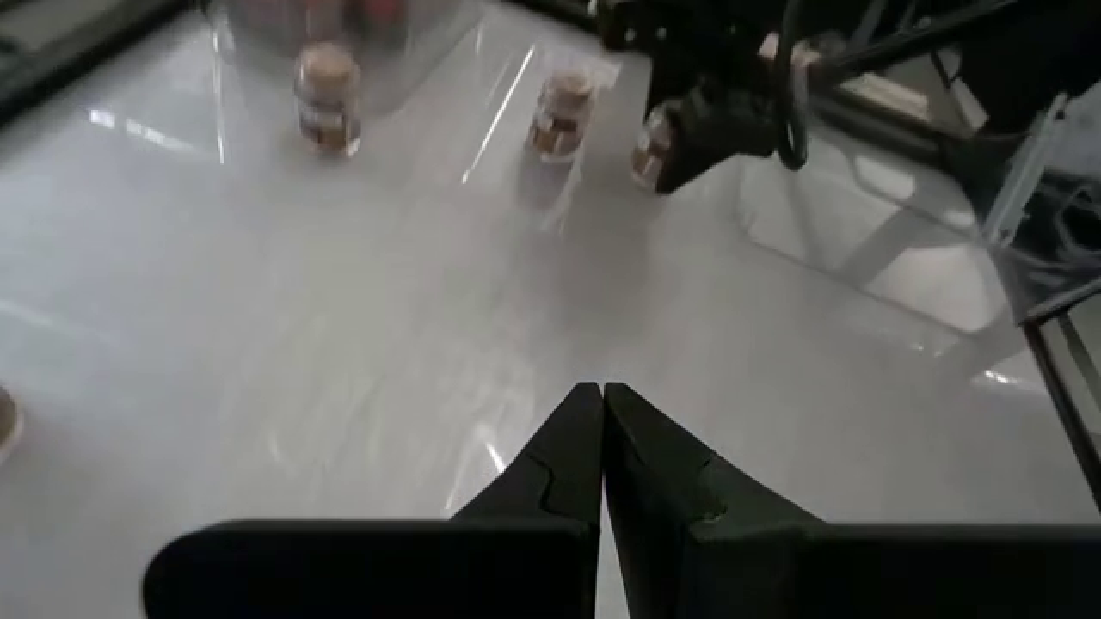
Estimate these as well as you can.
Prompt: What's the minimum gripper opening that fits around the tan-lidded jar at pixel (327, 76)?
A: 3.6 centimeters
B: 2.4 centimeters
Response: A

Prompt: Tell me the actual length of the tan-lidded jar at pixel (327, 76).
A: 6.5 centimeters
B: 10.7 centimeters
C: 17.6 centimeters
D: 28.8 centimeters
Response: A

